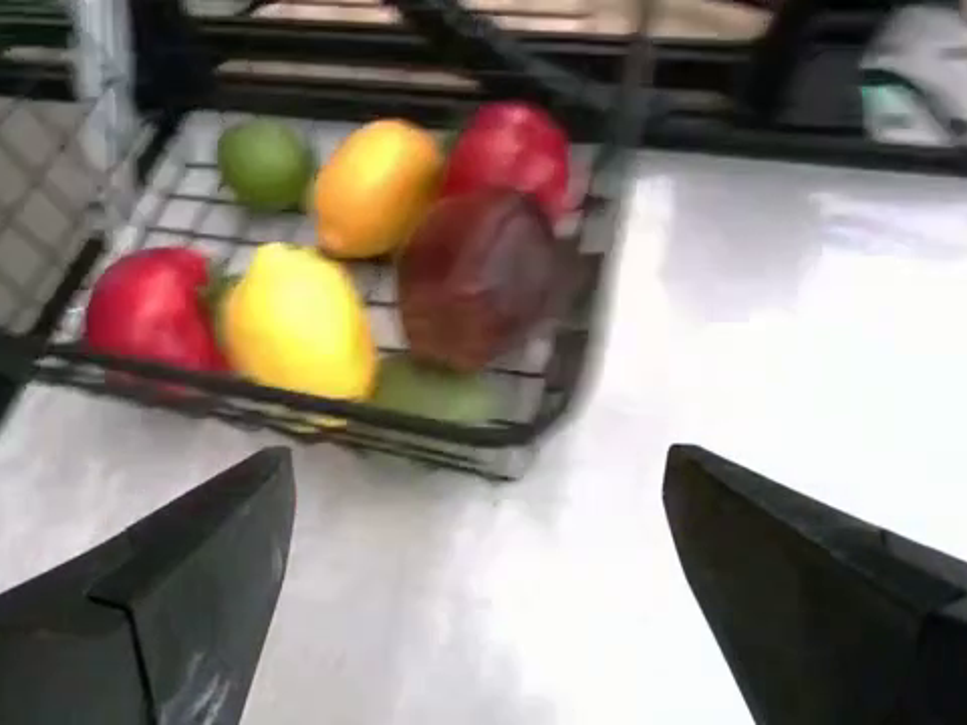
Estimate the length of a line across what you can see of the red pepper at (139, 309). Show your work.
Real span ≈ 4.3 cm
Edge pixels: (87, 309), (204, 309)
Span in the image = 204 - 87 = 117 px
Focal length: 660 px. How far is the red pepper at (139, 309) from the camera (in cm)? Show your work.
Depth = focal length · real span / span in the image = 660 · 4.3 / 117 = 24.3 cm
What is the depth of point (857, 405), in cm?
25.8
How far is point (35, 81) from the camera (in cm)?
39.7
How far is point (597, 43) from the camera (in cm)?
33.5
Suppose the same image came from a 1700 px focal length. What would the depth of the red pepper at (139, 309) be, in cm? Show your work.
Depth = focal length · real span / span in the image = 1700 · 4.3 / 117 = 62.5 cm
